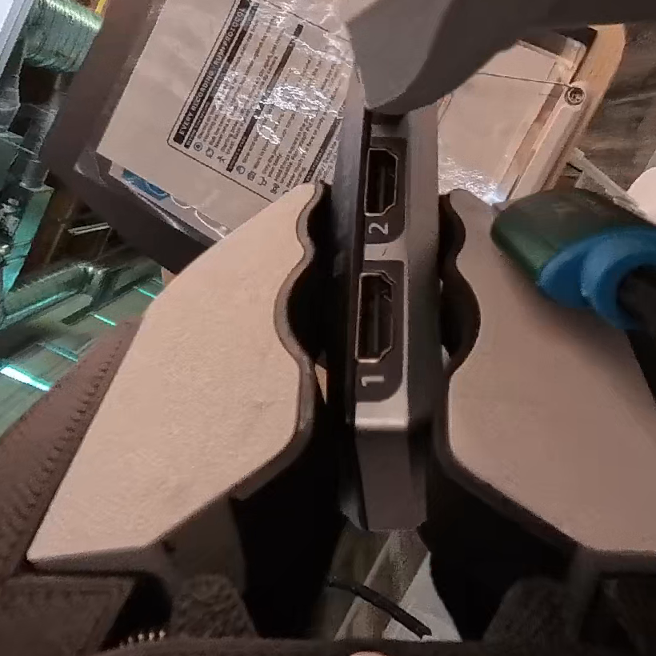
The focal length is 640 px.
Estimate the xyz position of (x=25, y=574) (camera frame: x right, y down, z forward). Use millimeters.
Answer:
(-28, 23, 69)

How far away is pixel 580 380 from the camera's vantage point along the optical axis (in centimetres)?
8.1

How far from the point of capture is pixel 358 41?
0.093m

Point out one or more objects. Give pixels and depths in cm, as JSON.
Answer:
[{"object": "thin dark HDMI switch", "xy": [382, 317], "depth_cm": 10.3}]

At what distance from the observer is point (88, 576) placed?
69mm

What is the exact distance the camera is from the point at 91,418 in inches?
3.29

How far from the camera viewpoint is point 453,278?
0.102m

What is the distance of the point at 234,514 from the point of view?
72 millimetres

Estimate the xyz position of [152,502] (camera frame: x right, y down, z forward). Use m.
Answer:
(-0.018, 0.017, 0.074)

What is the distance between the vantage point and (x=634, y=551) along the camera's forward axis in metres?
0.064

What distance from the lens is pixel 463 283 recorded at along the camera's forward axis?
9.8 centimetres
